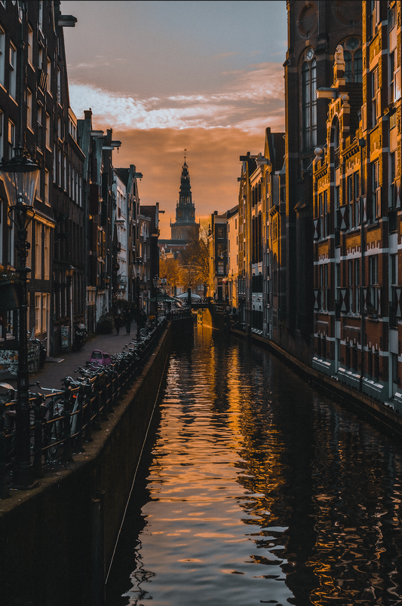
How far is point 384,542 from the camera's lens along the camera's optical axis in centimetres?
1236

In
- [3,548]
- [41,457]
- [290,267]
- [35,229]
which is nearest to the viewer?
[3,548]

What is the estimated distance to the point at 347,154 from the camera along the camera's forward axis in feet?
99.7

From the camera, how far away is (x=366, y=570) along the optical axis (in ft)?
36.6

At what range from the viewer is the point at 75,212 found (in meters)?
40.4

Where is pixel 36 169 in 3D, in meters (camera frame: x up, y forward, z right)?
(1.77, 8.64, -2.18)

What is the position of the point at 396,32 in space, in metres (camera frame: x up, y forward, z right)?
(9.68, 23.28, 6.97)

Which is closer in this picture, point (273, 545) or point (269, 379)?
point (273, 545)

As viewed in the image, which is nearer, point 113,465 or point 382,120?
point 113,465

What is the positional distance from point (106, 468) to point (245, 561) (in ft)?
9.90

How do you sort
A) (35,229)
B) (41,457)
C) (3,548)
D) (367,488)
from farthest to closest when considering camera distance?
(35,229) > (367,488) > (41,457) > (3,548)

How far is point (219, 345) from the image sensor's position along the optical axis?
204 ft

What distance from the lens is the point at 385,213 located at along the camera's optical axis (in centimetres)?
2370

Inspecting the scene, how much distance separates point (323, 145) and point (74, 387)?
32224mm

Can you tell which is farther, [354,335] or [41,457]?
[354,335]

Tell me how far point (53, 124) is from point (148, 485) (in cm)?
2071

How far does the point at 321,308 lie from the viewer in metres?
36.0

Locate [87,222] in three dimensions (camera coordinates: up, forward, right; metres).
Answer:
(5.68, 46.12, -8.05)

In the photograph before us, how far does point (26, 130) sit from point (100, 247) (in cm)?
3102

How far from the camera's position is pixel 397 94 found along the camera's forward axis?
22.8 m

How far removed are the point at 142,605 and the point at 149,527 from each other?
3339 mm

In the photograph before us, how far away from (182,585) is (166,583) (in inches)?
10.4

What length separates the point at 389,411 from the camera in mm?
21547
